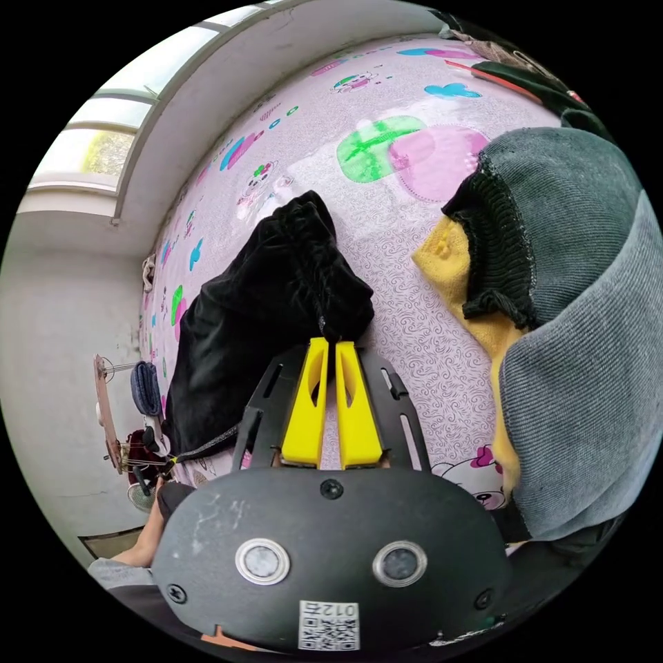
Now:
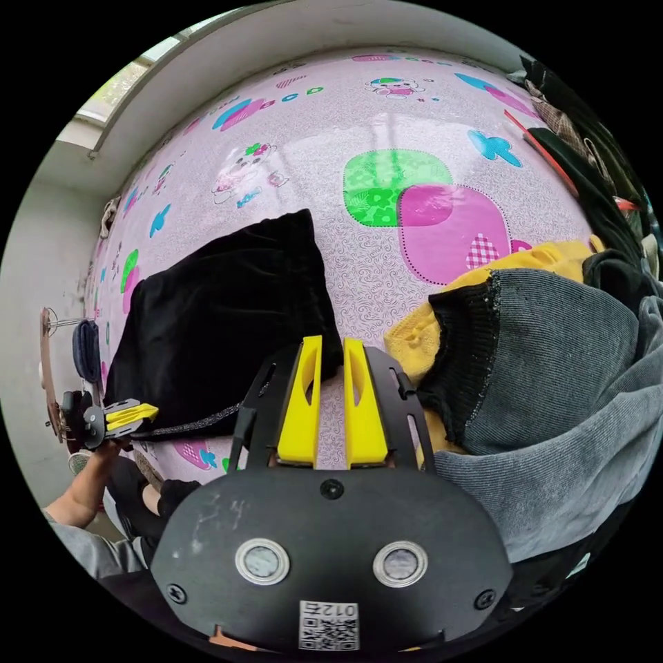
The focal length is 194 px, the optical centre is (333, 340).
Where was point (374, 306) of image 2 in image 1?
[395, 239]
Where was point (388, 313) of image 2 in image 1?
[410, 240]
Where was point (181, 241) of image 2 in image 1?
[218, 260]
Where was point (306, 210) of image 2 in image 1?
[311, 191]
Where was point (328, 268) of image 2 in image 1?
[345, 226]
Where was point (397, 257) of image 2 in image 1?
[402, 194]
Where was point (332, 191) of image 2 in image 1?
[332, 171]
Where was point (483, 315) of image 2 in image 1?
[488, 185]
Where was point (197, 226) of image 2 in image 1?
[229, 243]
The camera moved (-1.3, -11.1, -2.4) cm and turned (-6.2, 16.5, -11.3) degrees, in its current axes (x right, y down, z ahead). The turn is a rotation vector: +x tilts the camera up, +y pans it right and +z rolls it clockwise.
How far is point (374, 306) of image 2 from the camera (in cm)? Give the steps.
Match in image 1: (395, 239)
Lens distortion: too large to triangulate
Depth by eye ≈ 27.8 cm
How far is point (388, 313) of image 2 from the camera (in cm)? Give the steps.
Match in image 1: (410, 240)
Lens distortion: too large to triangulate
Depth by eye ≈ 27.2 cm
